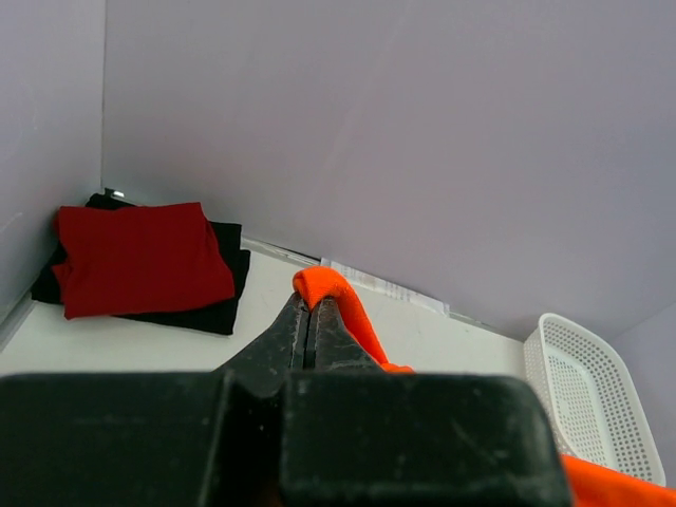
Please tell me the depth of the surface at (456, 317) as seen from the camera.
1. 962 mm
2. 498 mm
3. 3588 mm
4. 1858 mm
1
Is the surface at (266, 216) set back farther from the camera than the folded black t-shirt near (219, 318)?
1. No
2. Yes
2
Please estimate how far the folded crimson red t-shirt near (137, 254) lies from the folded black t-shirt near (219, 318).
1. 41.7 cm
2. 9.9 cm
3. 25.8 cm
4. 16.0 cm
4
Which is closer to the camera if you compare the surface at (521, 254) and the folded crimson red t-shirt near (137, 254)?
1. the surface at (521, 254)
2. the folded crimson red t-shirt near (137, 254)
2
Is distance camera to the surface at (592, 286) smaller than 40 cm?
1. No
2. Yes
1
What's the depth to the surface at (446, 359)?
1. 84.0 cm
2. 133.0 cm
1
